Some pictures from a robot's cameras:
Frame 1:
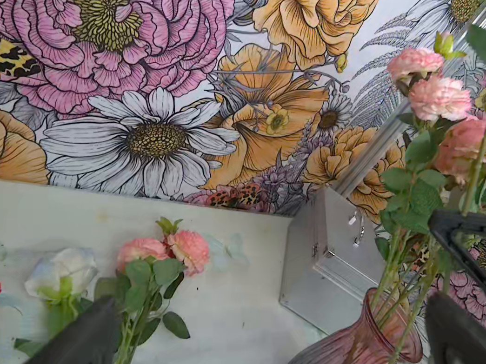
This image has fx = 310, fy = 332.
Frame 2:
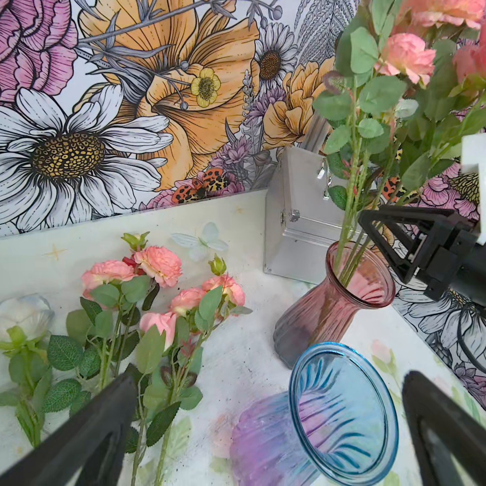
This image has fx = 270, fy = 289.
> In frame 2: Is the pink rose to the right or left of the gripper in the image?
Left.
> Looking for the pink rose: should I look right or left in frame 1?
Right.
